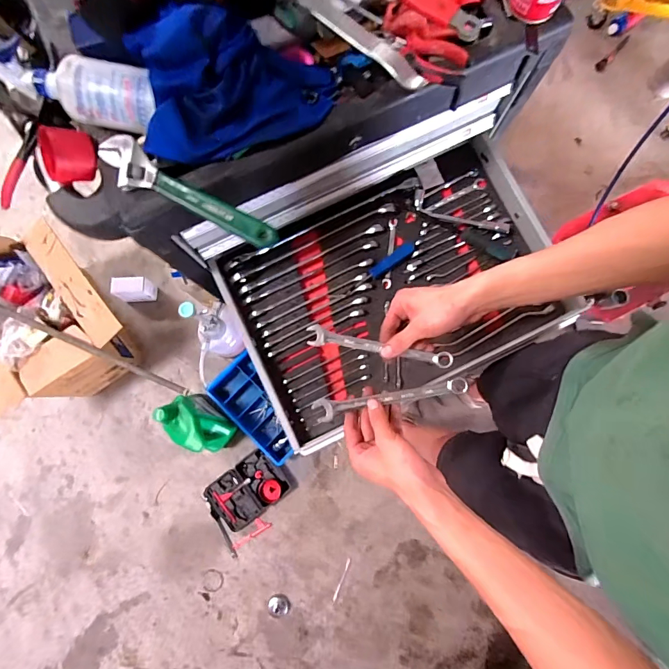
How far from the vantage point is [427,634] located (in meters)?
1.399

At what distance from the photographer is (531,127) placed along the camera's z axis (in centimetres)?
169.8

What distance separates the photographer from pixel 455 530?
39.4 centimetres

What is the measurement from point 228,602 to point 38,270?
1.306 metres

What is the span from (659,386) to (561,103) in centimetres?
189.9

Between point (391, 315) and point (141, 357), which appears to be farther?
point (141, 357)

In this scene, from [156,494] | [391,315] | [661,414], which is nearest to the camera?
[661,414]

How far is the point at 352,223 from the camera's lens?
78.8 cm

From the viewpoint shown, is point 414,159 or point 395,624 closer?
point 414,159

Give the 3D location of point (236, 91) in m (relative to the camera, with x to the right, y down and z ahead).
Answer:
(-0.119, -0.294, 0.476)

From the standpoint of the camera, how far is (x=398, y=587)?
1.412 meters

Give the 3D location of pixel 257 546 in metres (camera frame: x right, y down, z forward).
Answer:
(-0.281, 0.770, 1.427)

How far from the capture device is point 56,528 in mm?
1426

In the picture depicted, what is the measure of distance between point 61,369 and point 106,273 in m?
0.622

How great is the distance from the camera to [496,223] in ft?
2.550

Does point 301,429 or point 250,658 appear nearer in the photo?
point 301,429

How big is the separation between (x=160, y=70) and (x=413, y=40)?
332mm

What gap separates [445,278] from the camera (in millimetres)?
780

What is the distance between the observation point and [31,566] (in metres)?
1.414

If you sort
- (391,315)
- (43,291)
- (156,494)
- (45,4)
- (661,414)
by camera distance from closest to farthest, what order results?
(661,414)
(391,315)
(45,4)
(43,291)
(156,494)

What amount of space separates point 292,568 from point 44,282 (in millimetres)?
1297

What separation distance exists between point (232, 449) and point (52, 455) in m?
0.688

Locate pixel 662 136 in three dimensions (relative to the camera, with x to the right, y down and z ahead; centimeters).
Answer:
(142.5, -86.2, 170.6)
